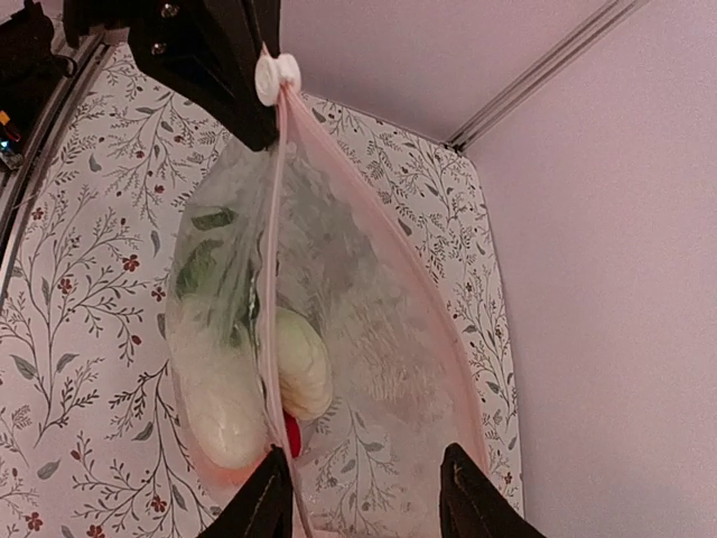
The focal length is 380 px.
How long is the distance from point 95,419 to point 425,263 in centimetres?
47.6

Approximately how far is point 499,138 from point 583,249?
0.998ft

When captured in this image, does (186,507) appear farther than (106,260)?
No

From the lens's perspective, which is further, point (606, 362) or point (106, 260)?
point (606, 362)

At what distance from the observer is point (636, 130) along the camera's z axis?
44.4 cm

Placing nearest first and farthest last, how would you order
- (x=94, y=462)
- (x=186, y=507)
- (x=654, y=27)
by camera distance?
(x=94, y=462), (x=186, y=507), (x=654, y=27)

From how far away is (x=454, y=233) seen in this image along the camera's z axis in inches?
24.93

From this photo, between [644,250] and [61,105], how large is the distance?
80.9 centimetres

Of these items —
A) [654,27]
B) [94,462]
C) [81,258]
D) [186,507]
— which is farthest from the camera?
[654,27]

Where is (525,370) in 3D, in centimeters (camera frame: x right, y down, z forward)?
(27.4, 17.2, 57.5)

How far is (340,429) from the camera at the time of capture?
1.315 ft

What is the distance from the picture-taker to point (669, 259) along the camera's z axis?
392 mm

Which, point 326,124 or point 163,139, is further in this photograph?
point 326,124

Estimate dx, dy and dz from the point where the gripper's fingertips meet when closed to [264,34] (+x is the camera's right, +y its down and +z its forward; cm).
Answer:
(-3.3, -13.0, 1.5)

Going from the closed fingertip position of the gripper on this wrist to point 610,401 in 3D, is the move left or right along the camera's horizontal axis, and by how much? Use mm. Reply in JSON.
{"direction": "right", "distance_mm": 349}

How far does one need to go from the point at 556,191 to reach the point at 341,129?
1.221 ft

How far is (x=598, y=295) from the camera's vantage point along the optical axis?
0.484 metres

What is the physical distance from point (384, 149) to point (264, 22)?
537mm

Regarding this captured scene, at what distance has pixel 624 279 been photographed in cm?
45.0

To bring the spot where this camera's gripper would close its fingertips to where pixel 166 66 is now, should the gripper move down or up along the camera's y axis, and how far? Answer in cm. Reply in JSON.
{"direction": "up", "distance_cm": 13.1}

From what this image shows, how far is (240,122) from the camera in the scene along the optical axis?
0.122m

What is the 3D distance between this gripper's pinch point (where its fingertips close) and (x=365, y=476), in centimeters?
35.2

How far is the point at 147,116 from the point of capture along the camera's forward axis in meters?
0.423

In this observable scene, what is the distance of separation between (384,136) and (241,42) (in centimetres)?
56.6

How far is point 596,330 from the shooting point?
0.478 m

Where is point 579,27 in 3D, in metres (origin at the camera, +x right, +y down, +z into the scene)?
(0.386, -0.420, 0.503)

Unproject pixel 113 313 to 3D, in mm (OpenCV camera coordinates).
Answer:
(-248, 47, 326)
